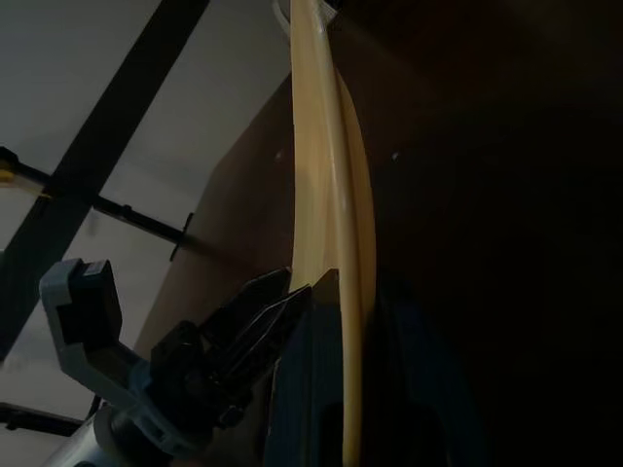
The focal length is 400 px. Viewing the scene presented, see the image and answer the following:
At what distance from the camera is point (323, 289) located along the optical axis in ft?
0.28

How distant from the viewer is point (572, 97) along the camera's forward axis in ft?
0.59

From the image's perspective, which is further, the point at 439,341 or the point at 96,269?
the point at 96,269

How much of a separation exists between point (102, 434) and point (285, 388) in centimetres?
21.1

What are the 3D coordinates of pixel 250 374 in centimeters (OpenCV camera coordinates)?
(-3.1, 7.4, 20.2)

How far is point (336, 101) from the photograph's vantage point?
8.0 cm

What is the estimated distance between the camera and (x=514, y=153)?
0.639 ft

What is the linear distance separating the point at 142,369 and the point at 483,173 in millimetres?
213

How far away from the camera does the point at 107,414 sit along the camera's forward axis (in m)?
0.23

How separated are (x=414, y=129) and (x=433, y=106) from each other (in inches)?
0.79

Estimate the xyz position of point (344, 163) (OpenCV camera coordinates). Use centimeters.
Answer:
(0.6, -1.2, 7.5)

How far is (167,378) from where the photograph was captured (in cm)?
20.8

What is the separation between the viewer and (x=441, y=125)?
257 millimetres

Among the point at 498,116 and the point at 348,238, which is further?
the point at 498,116

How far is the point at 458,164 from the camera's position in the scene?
0.23 metres

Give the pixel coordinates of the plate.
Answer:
(327, 243)

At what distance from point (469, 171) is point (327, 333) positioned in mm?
172

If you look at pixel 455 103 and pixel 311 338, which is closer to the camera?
pixel 311 338
